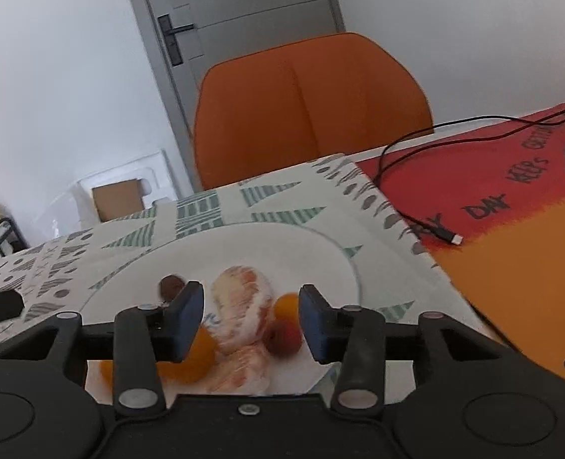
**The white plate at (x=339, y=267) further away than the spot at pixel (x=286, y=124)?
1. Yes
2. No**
2

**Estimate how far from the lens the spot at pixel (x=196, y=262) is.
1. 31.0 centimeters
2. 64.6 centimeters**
1

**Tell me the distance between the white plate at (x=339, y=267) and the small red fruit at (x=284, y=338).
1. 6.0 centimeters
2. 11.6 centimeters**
1

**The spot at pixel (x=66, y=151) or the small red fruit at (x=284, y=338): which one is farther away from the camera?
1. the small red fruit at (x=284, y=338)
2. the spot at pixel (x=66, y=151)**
2

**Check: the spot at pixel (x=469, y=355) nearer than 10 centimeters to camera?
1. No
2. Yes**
2

